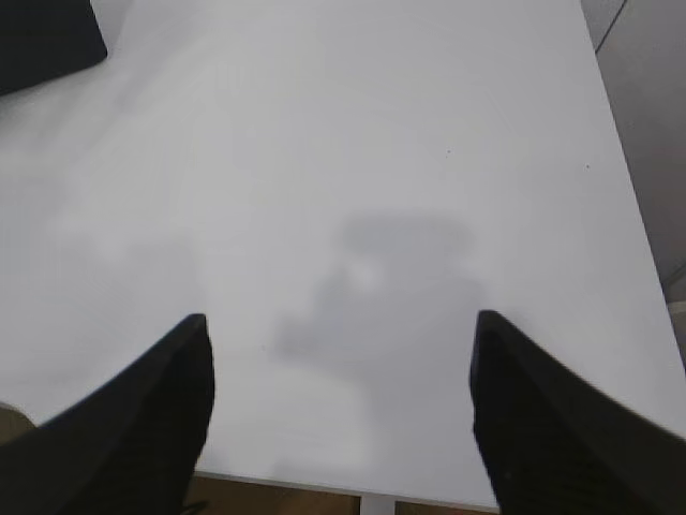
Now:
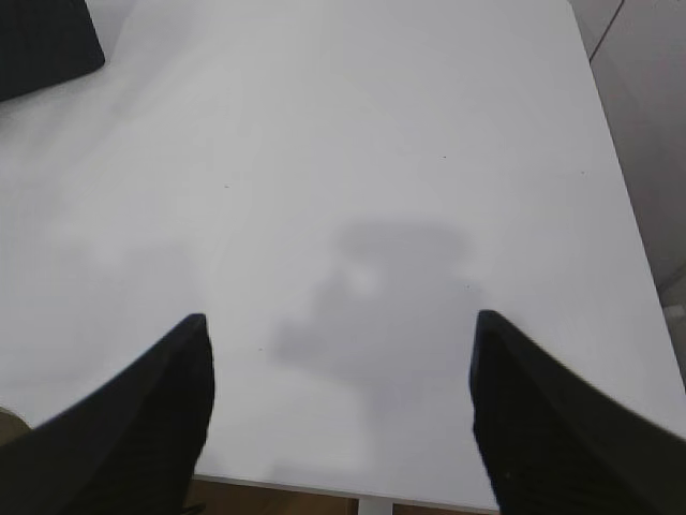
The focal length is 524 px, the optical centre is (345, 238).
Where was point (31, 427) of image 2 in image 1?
[35, 425]
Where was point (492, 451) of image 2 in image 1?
on the gripper
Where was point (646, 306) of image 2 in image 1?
[650, 304]
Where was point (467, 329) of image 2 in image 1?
[470, 327]
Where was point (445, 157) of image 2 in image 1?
[449, 152]
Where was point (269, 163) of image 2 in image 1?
[271, 159]
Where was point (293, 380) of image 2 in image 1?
[295, 378]
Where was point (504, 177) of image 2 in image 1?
[508, 173]
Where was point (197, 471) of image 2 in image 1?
[200, 469]
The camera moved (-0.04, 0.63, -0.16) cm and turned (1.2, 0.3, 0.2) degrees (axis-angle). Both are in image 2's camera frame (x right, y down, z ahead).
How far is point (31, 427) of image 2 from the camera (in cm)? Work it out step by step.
In image 1: (35, 425)
Lens distortion: small
With the camera's turn undone = (35, 425) rotated by (-1.2, -0.3, -0.2) degrees = (30, 439)
Shift in y = 439 - 427 = 12 px
Pixels from centre = 439 - 238 = 201 px
Depth = (focal length · move down - pixels from centre · move ahead) / shift = (524 · 0.63 - 201 · (-0.16)) / 12 = (330.12 - (-32.16)) / 12 = 362.28 / 12 = 30.2 cm
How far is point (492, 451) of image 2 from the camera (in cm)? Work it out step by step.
In image 1: it moves with the camera, so can't triangulate
Depth ≈ 10.6 cm
